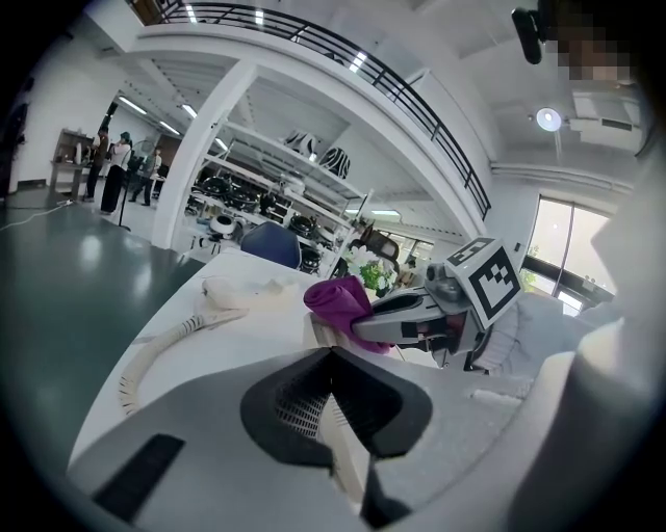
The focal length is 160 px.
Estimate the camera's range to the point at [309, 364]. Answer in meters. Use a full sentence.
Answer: The picture puts the point at [309, 364] at a depth of 0.08 m.
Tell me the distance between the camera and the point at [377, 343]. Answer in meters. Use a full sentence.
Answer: The picture puts the point at [377, 343] at a depth of 0.18 m.
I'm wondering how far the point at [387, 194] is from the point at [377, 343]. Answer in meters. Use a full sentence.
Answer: The point at [377, 343] and the point at [387, 194] sit about 4.13 m from each other.
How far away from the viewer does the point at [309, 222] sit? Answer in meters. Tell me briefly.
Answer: The depth of the point at [309, 222] is 2.02 m.
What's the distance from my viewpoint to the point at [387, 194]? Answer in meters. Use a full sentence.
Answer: The point at [387, 194] appears at a camera distance of 3.58 m.
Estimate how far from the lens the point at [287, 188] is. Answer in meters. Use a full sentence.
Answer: Along the camera's viewing axis, the point at [287, 188] is 1.54 m out.
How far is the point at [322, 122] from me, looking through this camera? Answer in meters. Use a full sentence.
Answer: From where the picture was taken, the point at [322, 122] is about 2.02 m away.
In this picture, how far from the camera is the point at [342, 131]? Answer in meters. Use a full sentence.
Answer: Along the camera's viewing axis, the point at [342, 131] is 2.03 m out.
